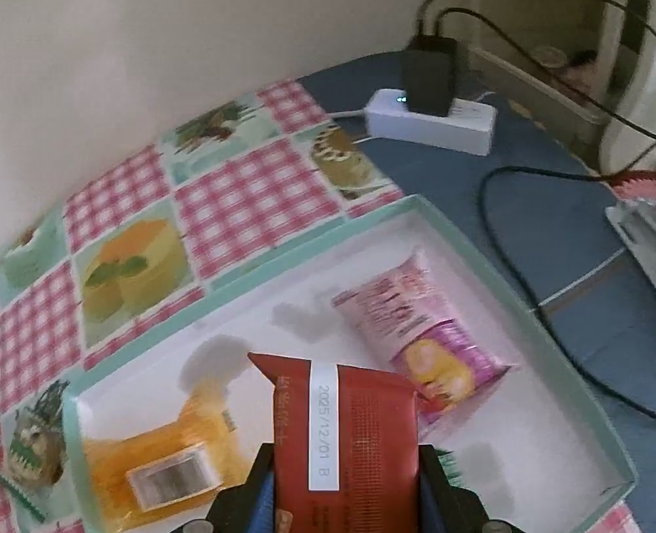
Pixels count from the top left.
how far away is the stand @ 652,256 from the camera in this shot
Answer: 24.5 cm
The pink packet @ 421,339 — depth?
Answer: 20.3 cm
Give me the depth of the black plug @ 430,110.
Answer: 33.4 cm
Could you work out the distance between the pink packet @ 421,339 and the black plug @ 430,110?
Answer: 22.6 cm
